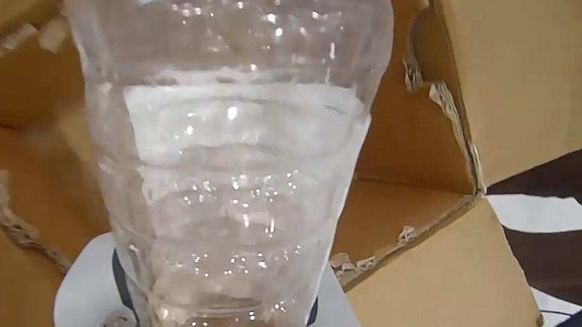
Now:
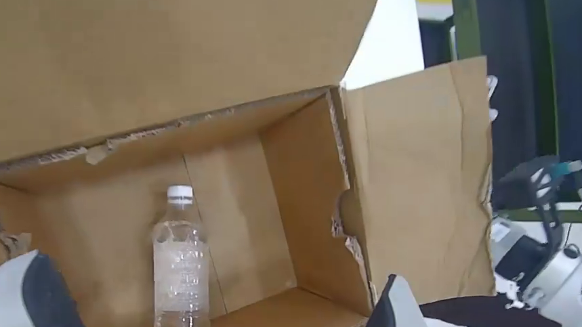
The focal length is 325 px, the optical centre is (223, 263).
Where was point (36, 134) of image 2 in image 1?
out of view
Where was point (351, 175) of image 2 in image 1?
out of view
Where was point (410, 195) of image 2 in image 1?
[520, 0]
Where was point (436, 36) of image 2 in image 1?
out of view
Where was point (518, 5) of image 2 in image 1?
out of view
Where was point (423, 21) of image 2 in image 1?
out of view
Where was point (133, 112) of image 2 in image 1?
out of view
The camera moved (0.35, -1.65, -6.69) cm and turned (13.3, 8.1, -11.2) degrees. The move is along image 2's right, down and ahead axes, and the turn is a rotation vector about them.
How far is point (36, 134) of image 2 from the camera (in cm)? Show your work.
Match in image 1: out of view, so can't triangulate
Estimated depth ≈ 20.5 cm
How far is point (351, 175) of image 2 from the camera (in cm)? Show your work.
Match in image 1: out of view, so can't triangulate
Estimated depth ≈ 30.8 cm
